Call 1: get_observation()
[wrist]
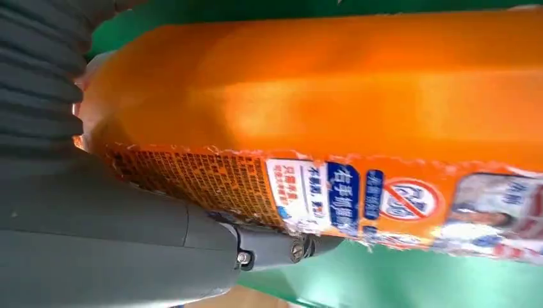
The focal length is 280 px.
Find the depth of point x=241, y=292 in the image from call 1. around 0.636 m
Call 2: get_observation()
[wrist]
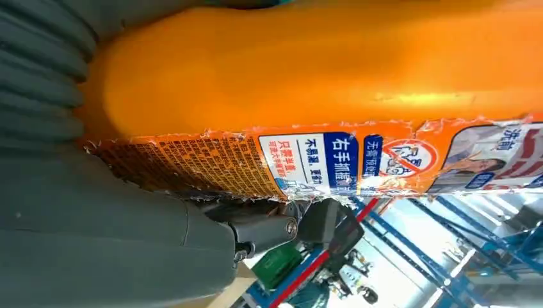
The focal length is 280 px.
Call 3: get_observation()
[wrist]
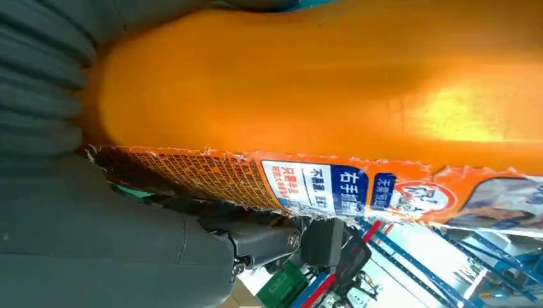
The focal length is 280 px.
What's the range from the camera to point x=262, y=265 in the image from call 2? around 2.308 m
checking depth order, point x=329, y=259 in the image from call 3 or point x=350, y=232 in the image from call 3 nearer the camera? point x=329, y=259 in the image from call 3
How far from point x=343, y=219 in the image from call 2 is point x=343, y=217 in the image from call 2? around 0.009 m
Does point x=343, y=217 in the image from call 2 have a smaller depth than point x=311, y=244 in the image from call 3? no
